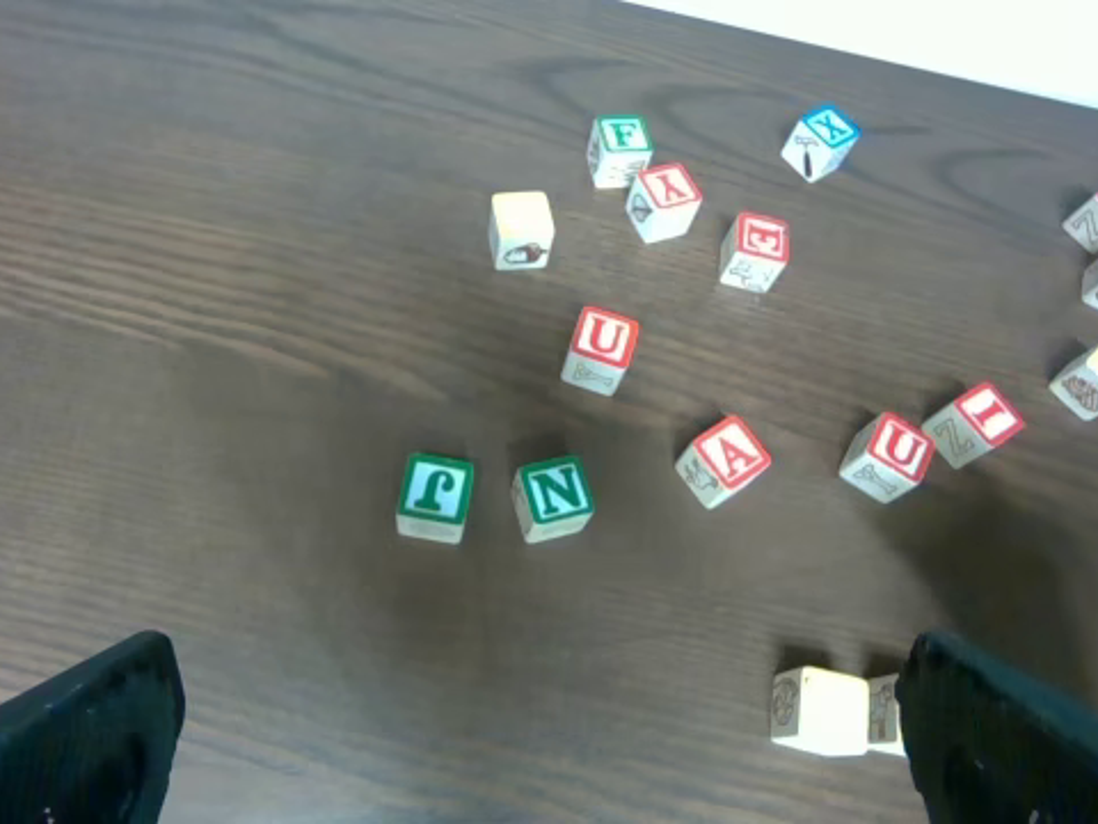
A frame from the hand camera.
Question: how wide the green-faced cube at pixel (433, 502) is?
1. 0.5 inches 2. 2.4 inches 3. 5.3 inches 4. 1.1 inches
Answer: 4.

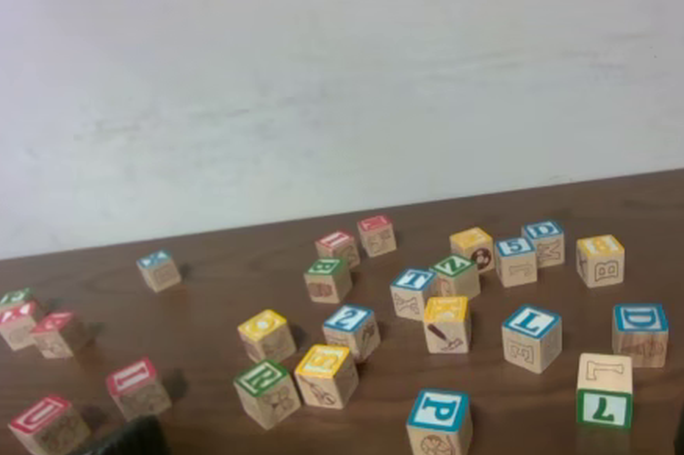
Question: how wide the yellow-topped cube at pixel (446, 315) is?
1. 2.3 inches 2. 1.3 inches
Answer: 2.

